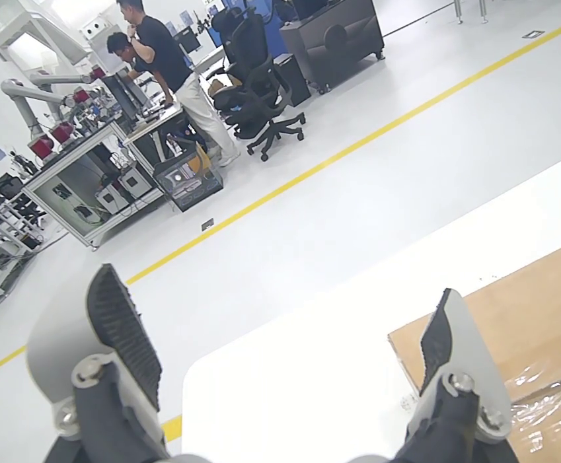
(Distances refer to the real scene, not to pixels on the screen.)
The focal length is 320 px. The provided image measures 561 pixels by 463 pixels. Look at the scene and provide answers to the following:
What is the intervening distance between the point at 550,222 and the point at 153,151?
3025 millimetres

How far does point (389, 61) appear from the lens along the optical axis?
10.918ft

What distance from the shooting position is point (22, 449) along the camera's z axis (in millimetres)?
1657

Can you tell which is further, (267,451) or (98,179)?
(98,179)

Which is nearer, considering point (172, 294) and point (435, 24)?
point (172, 294)

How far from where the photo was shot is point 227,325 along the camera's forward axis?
1.60m

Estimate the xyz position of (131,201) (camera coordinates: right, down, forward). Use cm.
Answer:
(-148.7, -29.6, 318.6)

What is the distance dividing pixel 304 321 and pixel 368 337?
0.14 meters

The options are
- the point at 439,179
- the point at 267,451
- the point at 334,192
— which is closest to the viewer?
the point at 267,451

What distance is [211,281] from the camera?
6.404ft

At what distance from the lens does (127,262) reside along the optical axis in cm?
271.1

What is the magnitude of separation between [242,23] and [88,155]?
1.93m

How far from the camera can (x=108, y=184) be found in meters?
3.12

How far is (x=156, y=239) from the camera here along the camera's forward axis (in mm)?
2764

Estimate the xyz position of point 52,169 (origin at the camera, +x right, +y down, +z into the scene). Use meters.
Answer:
(-2.108, -0.579, 2.941)

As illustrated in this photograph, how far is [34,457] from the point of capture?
5.128 ft

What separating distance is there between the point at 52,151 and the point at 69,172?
34.8cm

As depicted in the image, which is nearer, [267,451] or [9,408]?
[267,451]

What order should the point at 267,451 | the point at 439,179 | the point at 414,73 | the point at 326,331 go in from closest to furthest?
the point at 267,451 → the point at 326,331 → the point at 439,179 → the point at 414,73

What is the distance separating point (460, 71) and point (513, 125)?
0.96 metres

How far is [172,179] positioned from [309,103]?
1.69 metres

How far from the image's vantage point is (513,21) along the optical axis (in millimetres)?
2712

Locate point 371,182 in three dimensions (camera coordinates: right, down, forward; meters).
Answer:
(0.552, -0.293, 1.959)
